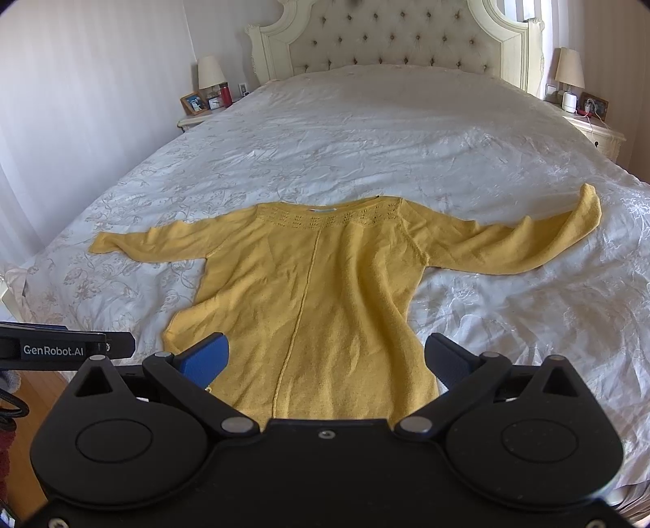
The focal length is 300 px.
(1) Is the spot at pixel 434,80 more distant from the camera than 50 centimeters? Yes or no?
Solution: Yes
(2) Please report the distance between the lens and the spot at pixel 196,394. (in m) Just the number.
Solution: 0.066
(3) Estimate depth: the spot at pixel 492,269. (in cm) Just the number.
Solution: 43.0
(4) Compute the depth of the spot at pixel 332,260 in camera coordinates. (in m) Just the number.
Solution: 0.490
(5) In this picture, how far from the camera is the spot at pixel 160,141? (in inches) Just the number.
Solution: 68.0
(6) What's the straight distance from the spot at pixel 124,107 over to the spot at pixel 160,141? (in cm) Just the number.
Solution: 39.4
